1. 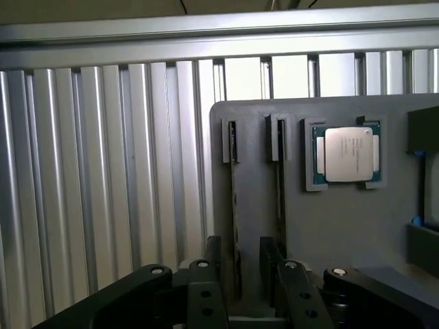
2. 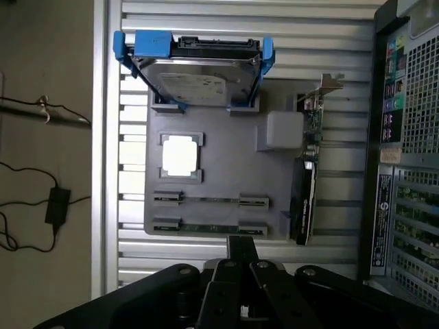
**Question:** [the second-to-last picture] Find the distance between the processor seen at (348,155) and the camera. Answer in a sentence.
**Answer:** The camera is 0.21 m from the processor seen at (348,155).

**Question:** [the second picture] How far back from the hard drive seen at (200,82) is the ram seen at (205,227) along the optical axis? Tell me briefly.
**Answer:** By about 0.11 m.

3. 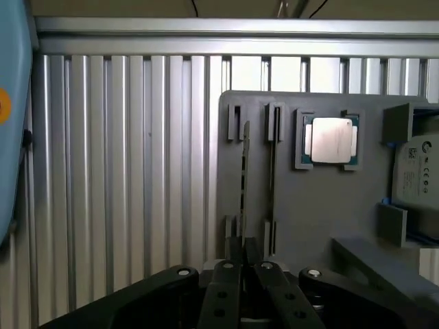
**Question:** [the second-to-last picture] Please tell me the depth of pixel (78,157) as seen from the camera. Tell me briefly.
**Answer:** Somewhere near 1.24 m.

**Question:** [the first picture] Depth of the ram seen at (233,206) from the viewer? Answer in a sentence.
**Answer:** Its depth is about 0.20 m.

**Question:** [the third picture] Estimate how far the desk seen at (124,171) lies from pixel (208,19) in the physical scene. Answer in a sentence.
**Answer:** I'd say 0.18 m.

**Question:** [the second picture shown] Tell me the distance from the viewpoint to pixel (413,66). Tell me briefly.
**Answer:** Depth: 0.28 m.

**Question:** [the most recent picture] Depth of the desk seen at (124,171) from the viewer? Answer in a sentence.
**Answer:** It's roughly 0.28 m from the lens.

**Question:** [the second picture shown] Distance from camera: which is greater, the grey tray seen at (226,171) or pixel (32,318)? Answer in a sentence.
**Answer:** Pixel (32,318) is farther.

